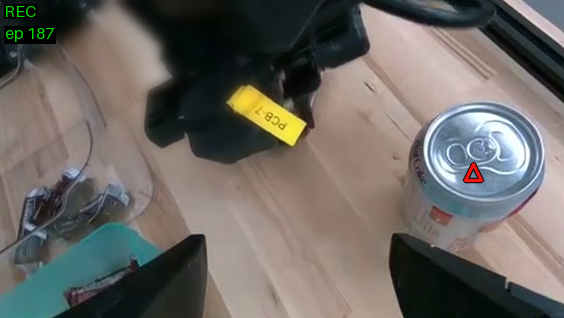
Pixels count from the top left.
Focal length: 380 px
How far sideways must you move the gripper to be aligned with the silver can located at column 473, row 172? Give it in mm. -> Right by 90 millimetres
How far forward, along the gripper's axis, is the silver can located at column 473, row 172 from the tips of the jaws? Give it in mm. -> Around 81 millimetres
